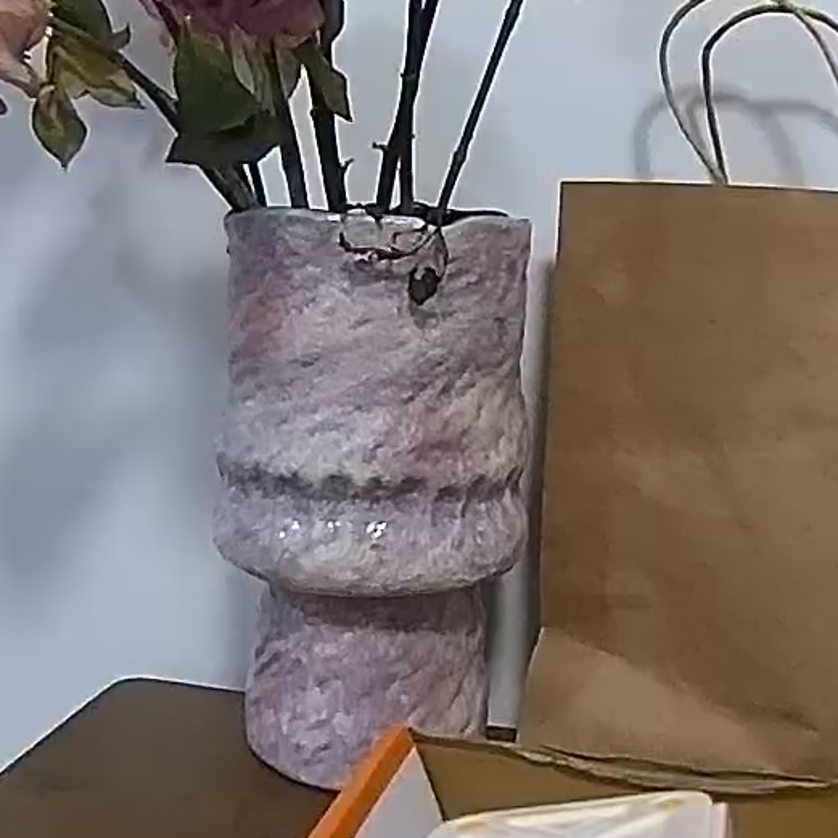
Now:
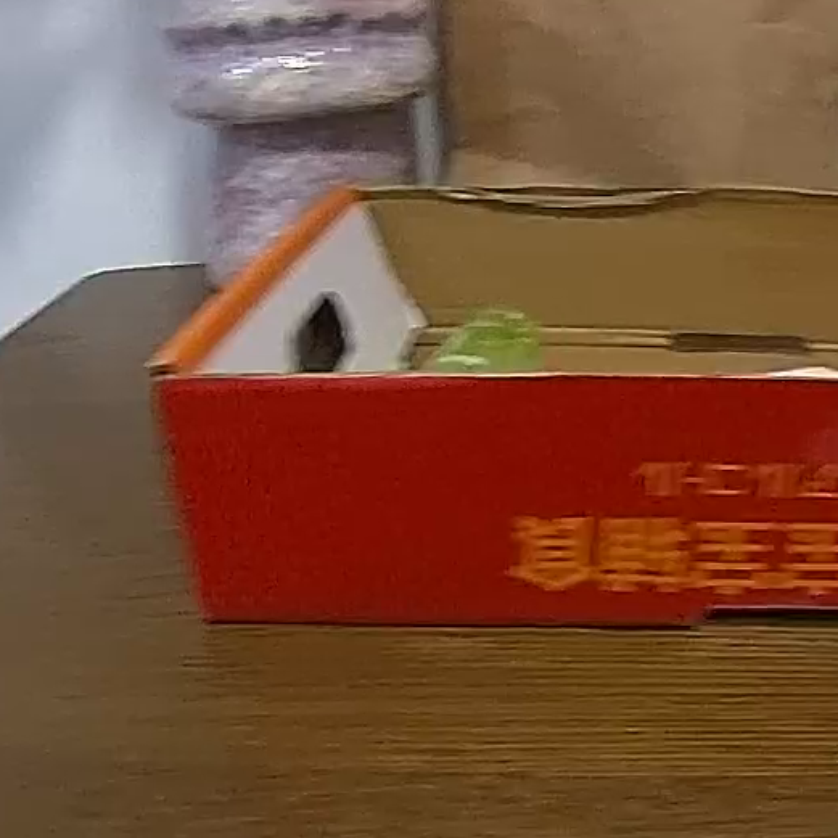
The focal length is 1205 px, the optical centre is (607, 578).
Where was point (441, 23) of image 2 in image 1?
[538, 476]
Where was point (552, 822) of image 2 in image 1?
out of view
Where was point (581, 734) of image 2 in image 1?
out of view
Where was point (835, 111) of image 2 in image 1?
out of view
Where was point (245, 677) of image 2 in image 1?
out of view
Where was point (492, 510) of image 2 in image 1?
out of view
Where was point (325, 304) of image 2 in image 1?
out of view
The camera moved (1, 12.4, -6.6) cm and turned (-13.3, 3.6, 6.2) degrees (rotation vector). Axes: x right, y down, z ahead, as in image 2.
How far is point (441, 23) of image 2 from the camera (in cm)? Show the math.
In image 1: (538, 476)
Lens distortion: too large to triangulate
Depth by eye ≈ 57.4 cm
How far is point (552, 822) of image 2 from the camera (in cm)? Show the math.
In image 1: out of view, so can't triangulate
Depth by eye ≈ 24.4 cm
